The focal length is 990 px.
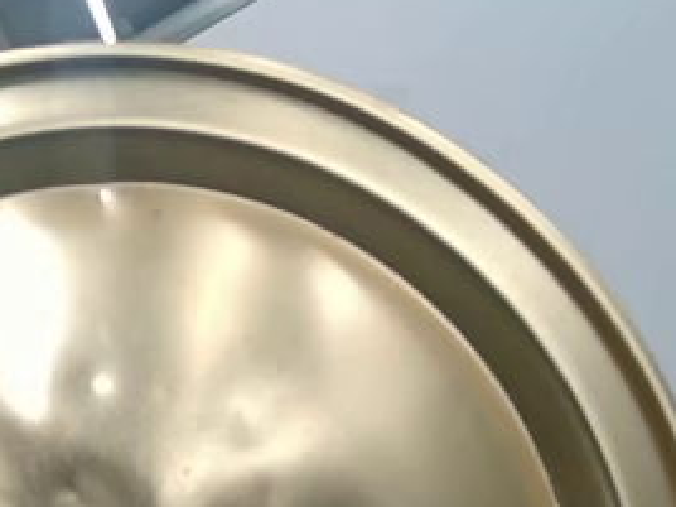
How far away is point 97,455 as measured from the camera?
0.452 feet

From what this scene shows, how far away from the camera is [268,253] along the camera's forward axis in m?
0.151

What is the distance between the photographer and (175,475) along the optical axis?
13.9 centimetres

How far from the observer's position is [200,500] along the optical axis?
0.140 metres

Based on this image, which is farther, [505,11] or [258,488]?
[505,11]

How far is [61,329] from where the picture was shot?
0.141 metres

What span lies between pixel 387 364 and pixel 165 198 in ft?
0.139

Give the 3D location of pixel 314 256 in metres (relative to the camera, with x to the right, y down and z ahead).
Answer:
(-0.004, 0.001, 0.153)

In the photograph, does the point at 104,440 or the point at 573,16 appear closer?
the point at 104,440

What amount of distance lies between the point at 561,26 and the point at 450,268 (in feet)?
0.946

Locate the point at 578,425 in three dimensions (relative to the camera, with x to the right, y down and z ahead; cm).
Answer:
(3.5, 2.5, 14.7)

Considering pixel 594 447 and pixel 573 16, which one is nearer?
pixel 594 447

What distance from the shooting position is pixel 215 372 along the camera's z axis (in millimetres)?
144

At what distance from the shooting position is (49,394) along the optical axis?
138mm

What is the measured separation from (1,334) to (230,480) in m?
0.040

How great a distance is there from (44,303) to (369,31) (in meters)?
0.283

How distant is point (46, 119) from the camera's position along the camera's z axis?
14.2cm

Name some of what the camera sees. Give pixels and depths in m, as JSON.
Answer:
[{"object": "gold lid", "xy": [399, 382], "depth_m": 0.150}]
